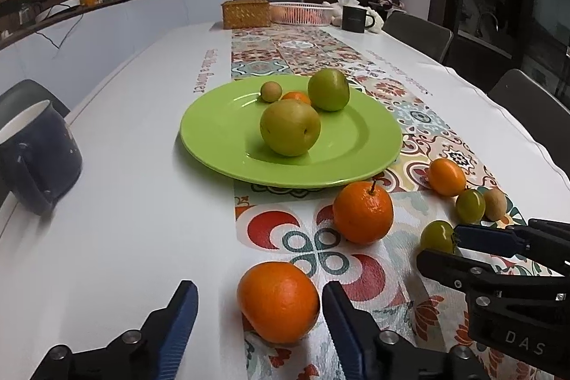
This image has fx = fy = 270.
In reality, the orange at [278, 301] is 3 cm wide.
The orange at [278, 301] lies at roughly 11 cm from the camera.
